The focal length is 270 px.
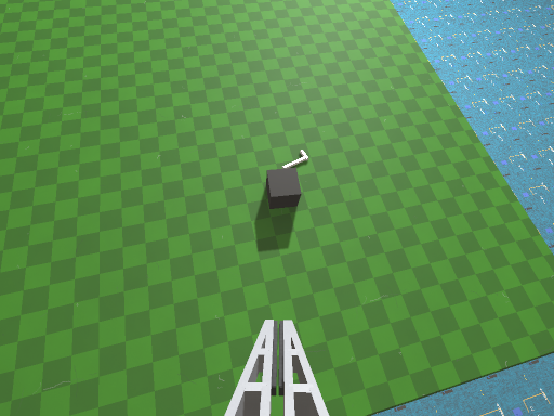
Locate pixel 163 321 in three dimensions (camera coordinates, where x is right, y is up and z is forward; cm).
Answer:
(-10.1, -10.1, 23.9)

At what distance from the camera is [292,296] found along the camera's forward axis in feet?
0.83

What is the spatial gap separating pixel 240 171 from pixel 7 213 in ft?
0.77

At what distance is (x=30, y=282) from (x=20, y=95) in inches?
9.30

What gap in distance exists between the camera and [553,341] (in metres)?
0.25

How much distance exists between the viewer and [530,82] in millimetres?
1566

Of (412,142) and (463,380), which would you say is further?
(412,142)

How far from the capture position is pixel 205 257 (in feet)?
0.86

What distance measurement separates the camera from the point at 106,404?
0.698 ft

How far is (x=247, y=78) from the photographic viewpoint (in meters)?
0.36

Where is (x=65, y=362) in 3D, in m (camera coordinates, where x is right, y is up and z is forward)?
(-0.175, -0.128, 0.222)

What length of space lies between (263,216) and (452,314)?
0.21 meters

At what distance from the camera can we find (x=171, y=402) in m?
0.22

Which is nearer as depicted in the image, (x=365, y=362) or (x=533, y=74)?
(x=365, y=362)

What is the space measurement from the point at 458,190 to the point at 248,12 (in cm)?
39.6

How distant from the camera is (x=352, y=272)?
0.877 feet

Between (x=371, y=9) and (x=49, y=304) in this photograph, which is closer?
(x=49, y=304)

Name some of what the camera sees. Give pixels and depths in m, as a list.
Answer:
- cube [282,187]: 0.265 m
- hex key [298,160]: 0.310 m
